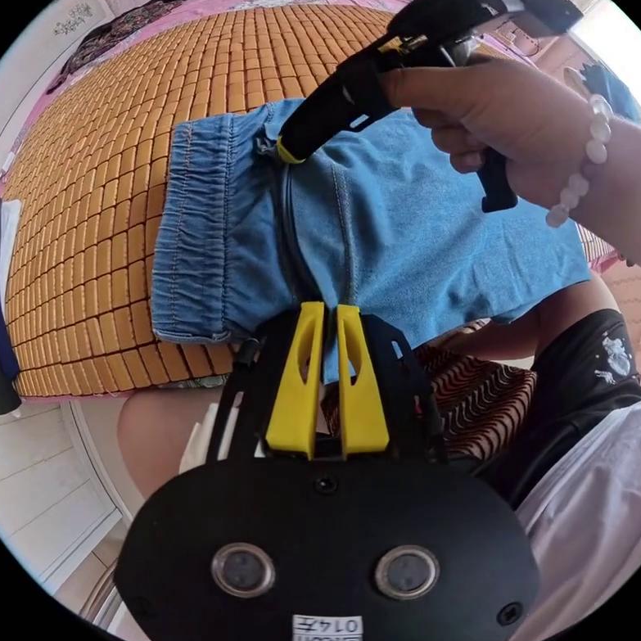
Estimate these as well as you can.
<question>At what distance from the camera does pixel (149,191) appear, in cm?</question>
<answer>20.0 centimeters</answer>
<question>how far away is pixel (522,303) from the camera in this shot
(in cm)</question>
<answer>22.7 centimeters</answer>
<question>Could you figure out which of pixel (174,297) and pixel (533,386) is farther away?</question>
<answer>pixel (533,386)</answer>
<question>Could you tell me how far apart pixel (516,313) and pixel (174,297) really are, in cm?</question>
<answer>37.3 centimeters</answer>
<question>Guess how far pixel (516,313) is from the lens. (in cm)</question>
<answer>23.3 centimeters</answer>
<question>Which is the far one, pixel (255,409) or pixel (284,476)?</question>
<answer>pixel (255,409)</answer>
